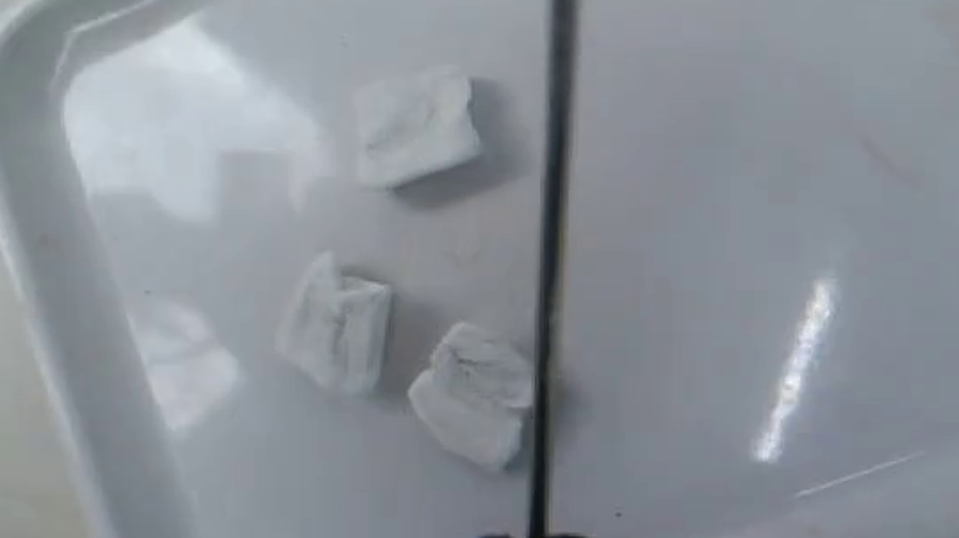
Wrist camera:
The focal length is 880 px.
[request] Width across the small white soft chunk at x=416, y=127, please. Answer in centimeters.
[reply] The small white soft chunk at x=416, y=127: about 2.6 cm.
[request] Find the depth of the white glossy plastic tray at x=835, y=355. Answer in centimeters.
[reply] About 18.1 cm.
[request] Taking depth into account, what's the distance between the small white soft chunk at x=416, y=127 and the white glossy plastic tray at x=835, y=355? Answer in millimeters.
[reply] I get 102 mm.
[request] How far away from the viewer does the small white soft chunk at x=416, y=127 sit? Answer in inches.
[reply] It's 7.7 in away.
